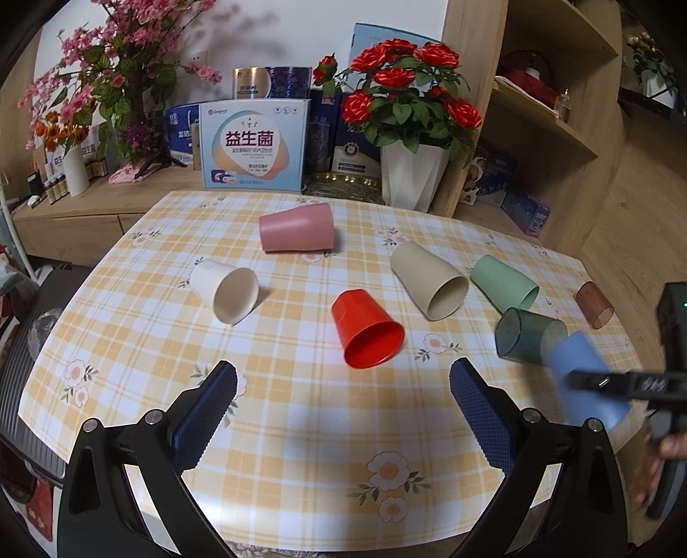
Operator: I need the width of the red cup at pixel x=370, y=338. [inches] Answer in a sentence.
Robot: For the red cup at pixel x=370, y=338, the width is 2.1 in.
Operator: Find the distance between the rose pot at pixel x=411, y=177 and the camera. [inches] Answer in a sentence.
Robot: The camera's distance to the rose pot at pixel x=411, y=177 comes out to 21.2 in.
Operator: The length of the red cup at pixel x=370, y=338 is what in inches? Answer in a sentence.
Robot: At full length, the red cup at pixel x=370, y=338 measures close to 3.3 in.
